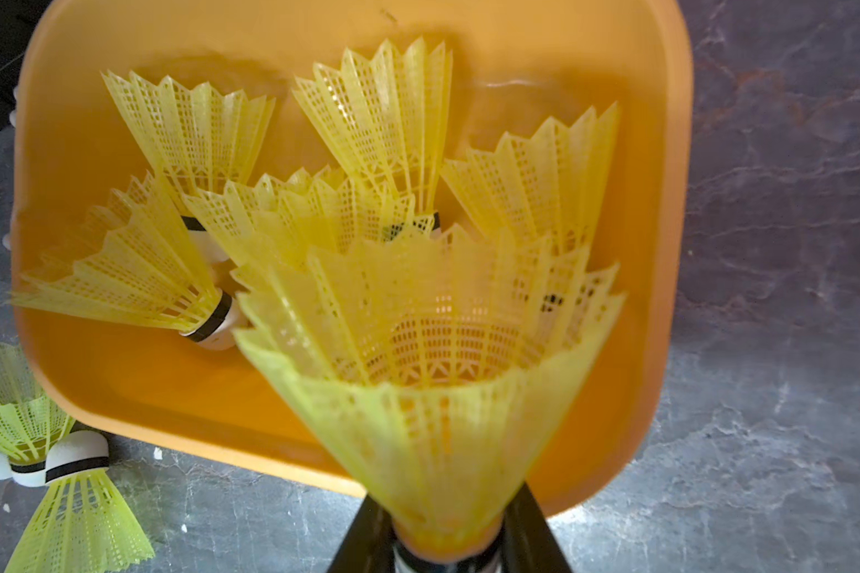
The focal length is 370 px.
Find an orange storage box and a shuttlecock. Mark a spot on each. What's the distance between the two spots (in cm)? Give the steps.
Orange storage box: at (566, 36), depth ≈ 12.9 cm
Shuttlecock: at (127, 273), depth ≈ 14.8 cm
Gap across the image ≈ 18.5 cm
Depth gap = 14.8 - 12.9 = 1.9 cm
Distance = sqrt(gap across the image^2 + depth gap^2) = sqrt(18.5^2 + 1.9^2) = 18.6 cm
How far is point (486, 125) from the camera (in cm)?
16.5
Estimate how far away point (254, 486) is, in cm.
20.9
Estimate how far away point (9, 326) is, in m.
0.254
